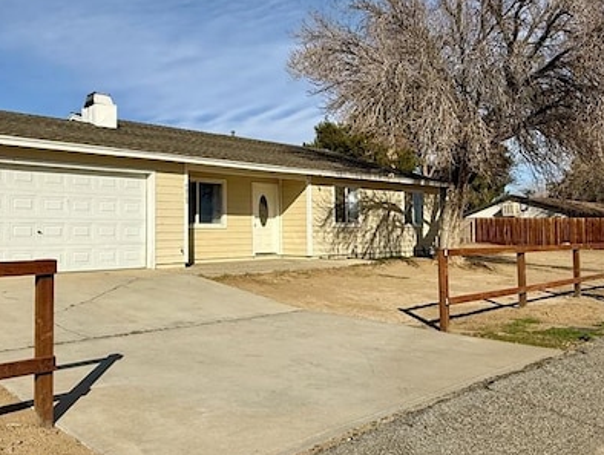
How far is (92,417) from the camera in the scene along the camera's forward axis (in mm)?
4537

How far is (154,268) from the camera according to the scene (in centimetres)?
1358

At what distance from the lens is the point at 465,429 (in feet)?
15.2

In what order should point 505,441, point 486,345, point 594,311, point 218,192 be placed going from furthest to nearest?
1. point 218,192
2. point 594,311
3. point 486,345
4. point 505,441

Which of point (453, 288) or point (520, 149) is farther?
point (520, 149)

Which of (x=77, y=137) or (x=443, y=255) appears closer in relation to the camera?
(x=443, y=255)

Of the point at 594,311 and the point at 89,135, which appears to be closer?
the point at 594,311

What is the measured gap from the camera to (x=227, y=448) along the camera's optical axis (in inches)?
162

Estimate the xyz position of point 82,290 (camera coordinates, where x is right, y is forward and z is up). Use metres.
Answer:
(-3.83, 10.28, -1.09)

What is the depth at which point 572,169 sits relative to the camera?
18.8 meters

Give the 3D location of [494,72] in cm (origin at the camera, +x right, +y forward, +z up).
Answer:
(518, 1677, 421)

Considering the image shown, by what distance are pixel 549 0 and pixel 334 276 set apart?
9.11 metres

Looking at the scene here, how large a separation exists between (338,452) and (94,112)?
1458 cm

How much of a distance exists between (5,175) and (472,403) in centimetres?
979

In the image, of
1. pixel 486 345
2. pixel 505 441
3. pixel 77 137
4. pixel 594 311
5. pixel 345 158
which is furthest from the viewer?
pixel 345 158

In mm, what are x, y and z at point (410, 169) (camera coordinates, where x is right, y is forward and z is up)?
(6410, 36823, 3513)

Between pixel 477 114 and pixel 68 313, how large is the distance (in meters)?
12.3

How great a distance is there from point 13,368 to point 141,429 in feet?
3.36

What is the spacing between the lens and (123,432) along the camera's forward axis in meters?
4.30

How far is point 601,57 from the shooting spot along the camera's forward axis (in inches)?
612

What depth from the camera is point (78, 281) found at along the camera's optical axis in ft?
36.6

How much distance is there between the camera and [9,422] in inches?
170

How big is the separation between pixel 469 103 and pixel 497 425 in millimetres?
13194
